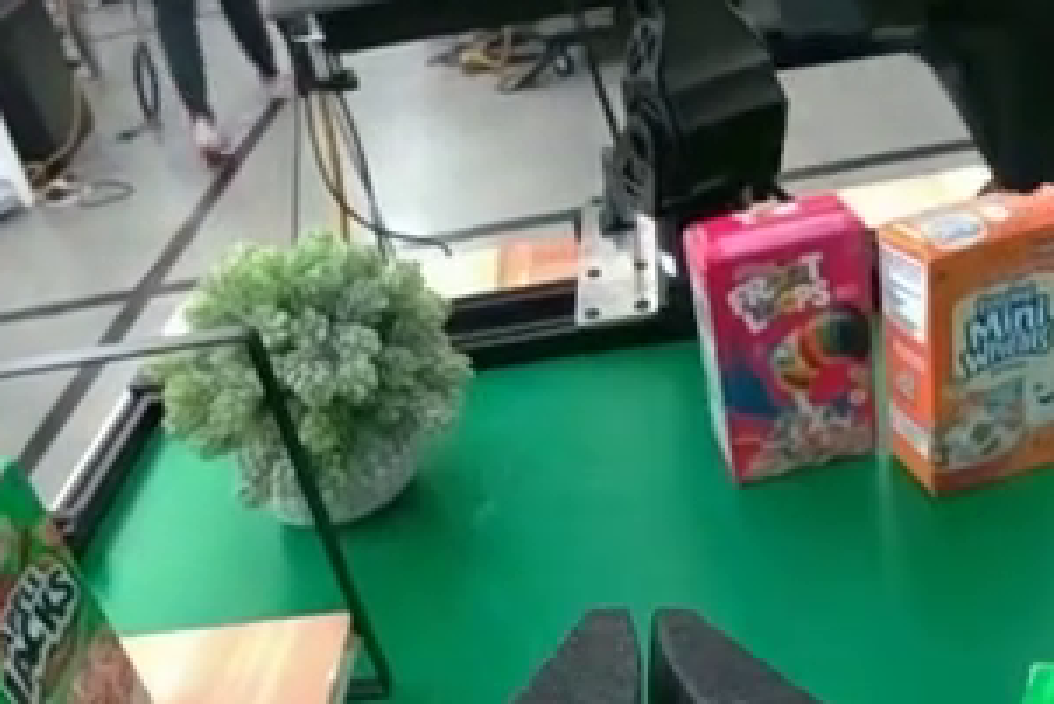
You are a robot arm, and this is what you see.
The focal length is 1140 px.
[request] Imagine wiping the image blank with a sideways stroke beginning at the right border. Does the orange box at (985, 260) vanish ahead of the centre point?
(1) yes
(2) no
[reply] 1
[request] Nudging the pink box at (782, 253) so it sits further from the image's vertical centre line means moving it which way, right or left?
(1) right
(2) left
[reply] 1
